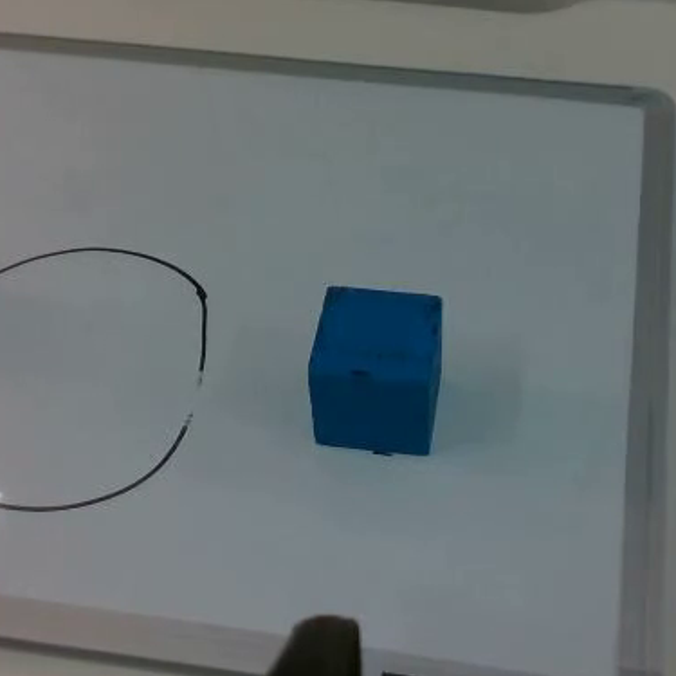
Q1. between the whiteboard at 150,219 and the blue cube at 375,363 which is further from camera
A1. whiteboard

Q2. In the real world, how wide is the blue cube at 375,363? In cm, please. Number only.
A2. 5.1

